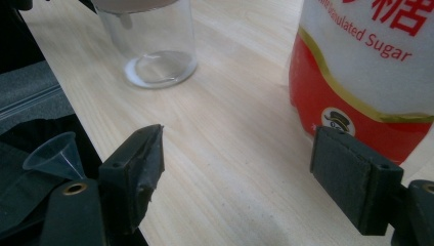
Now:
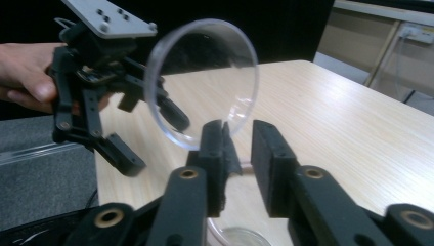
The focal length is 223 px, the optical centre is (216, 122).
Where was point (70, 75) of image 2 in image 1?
out of view
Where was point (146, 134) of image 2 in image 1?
[82, 17]
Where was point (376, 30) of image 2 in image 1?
out of view
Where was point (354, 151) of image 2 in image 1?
out of view
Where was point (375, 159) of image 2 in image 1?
out of view
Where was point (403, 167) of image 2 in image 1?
out of view
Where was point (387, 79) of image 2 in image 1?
out of view
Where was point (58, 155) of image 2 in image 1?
[27, 112]
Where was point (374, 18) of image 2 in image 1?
out of view
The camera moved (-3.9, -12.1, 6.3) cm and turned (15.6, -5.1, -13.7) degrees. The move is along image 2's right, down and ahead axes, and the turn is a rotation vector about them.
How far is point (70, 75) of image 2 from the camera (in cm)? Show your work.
Same point in image 1: out of view, so can't triangulate
Estimated depth: about 19.0 cm
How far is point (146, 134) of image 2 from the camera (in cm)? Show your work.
Same point in image 1: (82, 17)
Lens distortion: small
Corrected for the turn = (82, 17) rotated by (-15.6, 5.1, 13.7) degrees = (136, 64)
Shift in y = 64 - 134 = -70 px
Pixels from centre = 64 - 122 = -58 px
Depth = (focal length * move down - pixels from centre * move ahead) / shift = (223 * (-12.1) - (-58) * 6.3) / (-70) = (-2698.3 - (-365.4)) / (-70) = -2332.9 / (-70) = 33.3 cm
